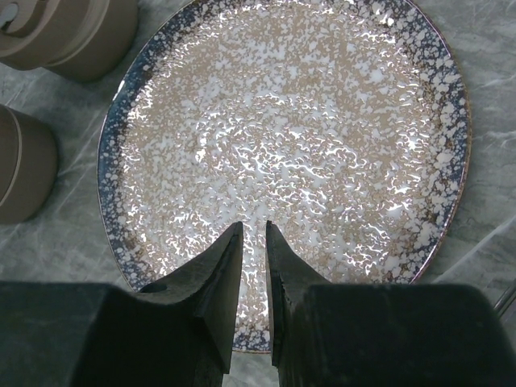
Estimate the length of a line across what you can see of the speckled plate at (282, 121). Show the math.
Physical span: about 26.5 cm
Opposite edges: (97, 176), (463, 176)
Apparent span = 463 - 97 = 366 px
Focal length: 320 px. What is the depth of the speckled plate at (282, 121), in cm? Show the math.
Distance = focal length * physical span / apparent span = 320 * 26.5 / 366 = 23.2 cm
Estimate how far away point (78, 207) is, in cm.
29.8
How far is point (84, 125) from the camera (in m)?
0.312
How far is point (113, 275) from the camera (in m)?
0.272
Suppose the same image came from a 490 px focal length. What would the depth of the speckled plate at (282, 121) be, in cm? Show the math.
Distance = focal length * physical span / apparent span = 490 * 26.5 / 366 = 35.5 cm
